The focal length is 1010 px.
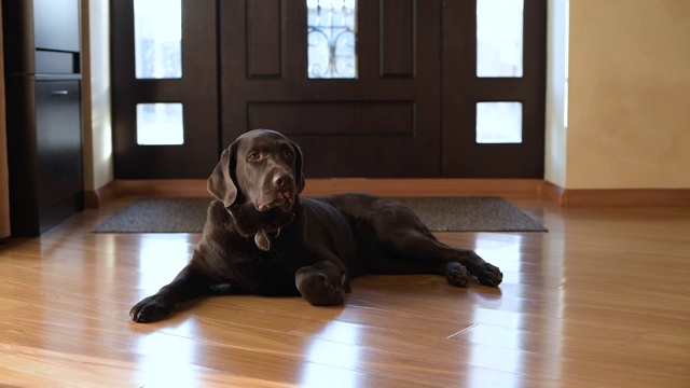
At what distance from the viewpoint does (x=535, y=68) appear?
561cm

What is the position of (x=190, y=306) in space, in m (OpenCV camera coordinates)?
(-0.45, 0.33, 2.95)

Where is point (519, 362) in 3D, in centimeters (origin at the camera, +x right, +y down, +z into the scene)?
(41, 40, 236)

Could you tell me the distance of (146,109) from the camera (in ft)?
18.5

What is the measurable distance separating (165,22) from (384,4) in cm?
121

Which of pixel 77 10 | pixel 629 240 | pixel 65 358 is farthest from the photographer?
pixel 77 10

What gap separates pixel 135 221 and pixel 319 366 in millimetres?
2547

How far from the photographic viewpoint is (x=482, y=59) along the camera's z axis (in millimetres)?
5609

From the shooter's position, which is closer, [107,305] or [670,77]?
[107,305]

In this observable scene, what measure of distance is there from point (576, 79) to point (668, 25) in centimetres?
54

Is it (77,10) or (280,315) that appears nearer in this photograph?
(280,315)

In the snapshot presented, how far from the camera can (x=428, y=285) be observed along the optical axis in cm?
328

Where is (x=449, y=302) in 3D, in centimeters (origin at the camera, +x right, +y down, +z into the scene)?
(31, 32, 302)

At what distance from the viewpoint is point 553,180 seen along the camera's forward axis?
5.46 metres

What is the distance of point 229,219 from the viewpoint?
9.86ft

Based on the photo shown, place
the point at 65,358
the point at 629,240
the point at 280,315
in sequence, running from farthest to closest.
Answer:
1. the point at 629,240
2. the point at 280,315
3. the point at 65,358

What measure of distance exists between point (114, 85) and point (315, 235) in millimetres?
2818

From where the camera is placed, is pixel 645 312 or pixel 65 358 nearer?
pixel 65 358

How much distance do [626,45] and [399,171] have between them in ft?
4.58

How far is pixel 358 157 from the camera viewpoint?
565cm

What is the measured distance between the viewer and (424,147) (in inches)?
222

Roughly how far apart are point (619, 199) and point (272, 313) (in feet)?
9.50

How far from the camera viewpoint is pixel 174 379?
222 centimetres
